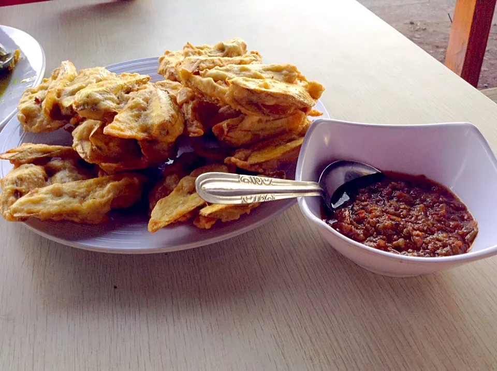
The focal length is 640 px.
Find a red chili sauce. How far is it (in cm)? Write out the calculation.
Location: (407, 217)
Opposite edges: (324, 208), (477, 225)
Size in the image = √((477 - 324)² + (225 - 208)²) = 154 px
Actual size ≈ 10.7 cm
Distance from the camera = focal length · actual size / size in the image = 640 · 10.7 / 154 = 44.5 cm
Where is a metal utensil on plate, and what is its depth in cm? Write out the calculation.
Location: (287, 188)
Opposite edges: (196, 191), (383, 176)
Size in the image = √((383 - 196)² + (191 - 176)²) = 188 px
Actual size ≈ 12.9 cm
Distance from the camera = focal length · actual size / size in the image = 640 · 12.9 / 188 = 43.9 cm
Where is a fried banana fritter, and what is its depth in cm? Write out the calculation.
Location: (256, 88)
Opposite edges: (181, 79), (319, 95)
Size in the image = √((319 - 181)² + (95 - 79)²) = 139 px
Actual size ≈ 10.4 cm
Distance from the camera = focal length · actual size / size in the image = 640 · 10.4 / 139 = 47.9 cm
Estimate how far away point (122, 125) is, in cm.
46.7
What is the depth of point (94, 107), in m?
0.483
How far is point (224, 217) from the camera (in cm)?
45.4
